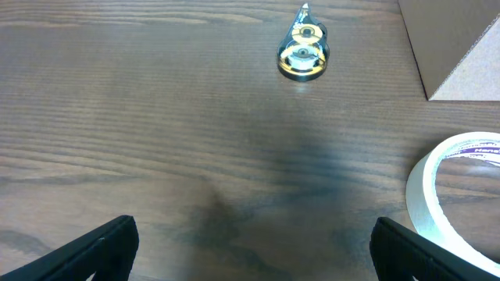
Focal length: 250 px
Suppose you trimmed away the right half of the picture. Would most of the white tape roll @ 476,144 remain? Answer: no
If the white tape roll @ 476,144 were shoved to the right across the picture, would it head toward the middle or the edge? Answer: the edge
